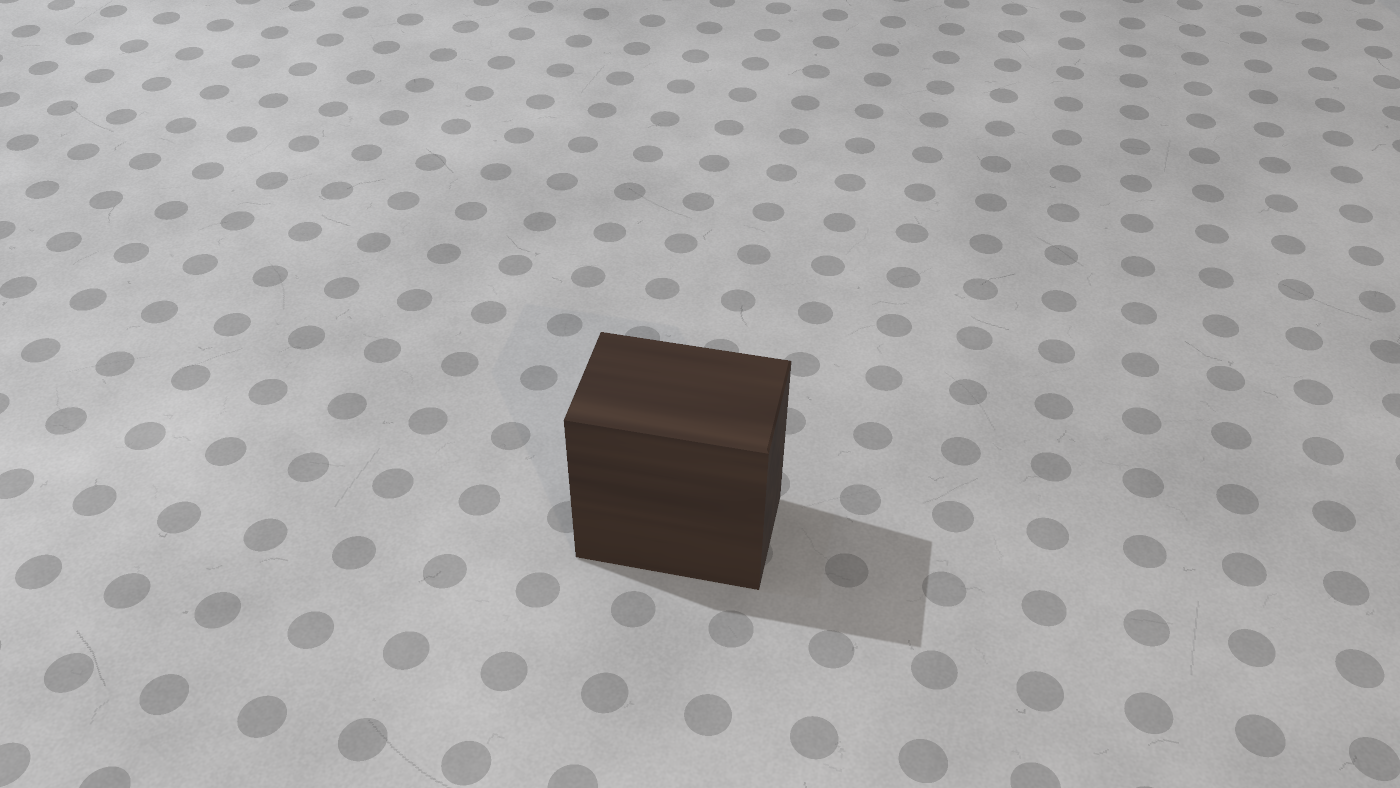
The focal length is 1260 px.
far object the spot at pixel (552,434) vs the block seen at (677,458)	The spot at pixel (552,434).
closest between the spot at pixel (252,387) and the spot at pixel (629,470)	The spot at pixel (629,470).
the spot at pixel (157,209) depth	38 cm.
